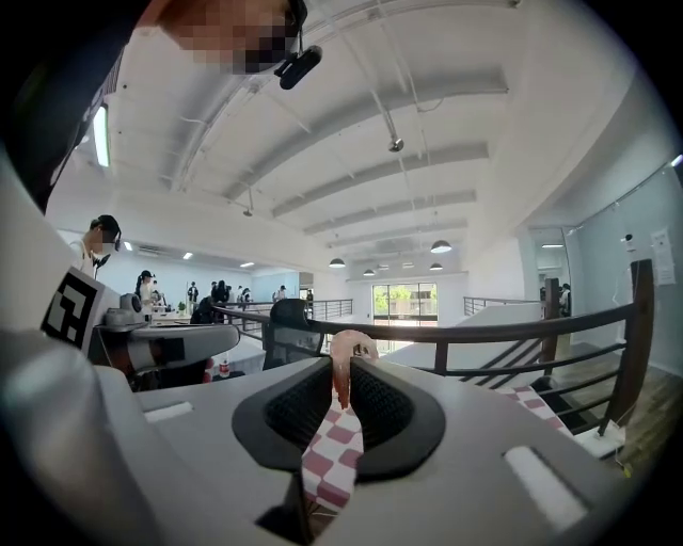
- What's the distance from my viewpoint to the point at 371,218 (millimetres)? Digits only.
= 4415
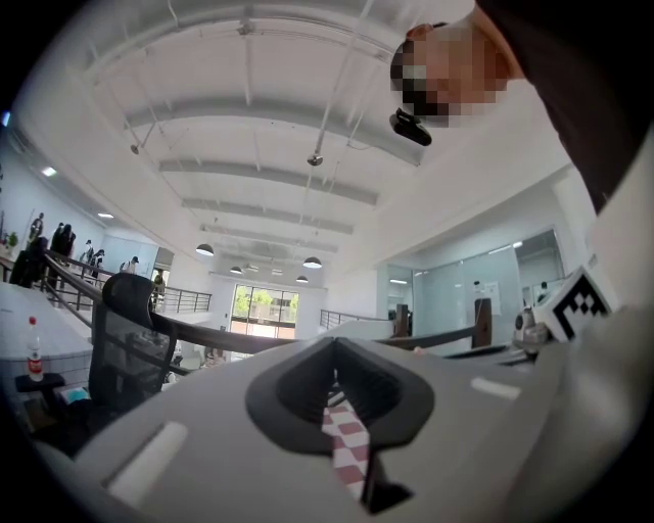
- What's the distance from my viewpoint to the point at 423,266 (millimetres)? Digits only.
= 3923
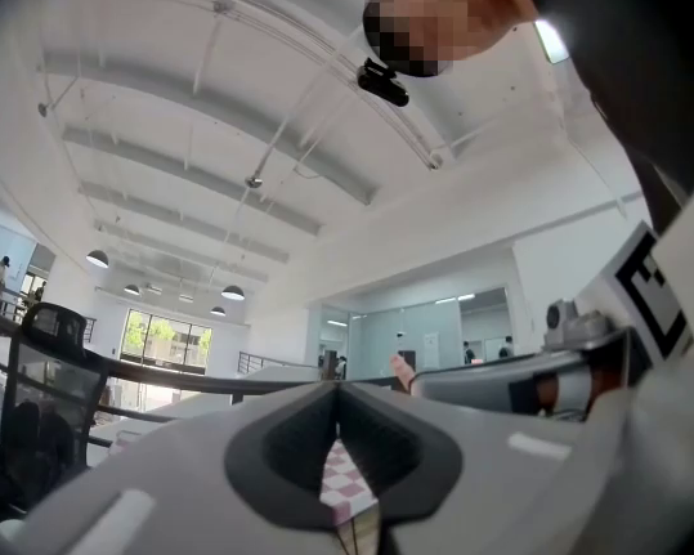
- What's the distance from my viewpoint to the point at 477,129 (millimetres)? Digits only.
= 1695
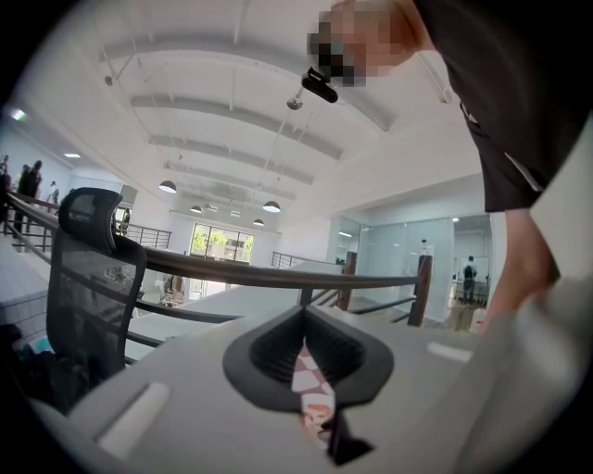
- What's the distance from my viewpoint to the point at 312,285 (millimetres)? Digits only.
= 612
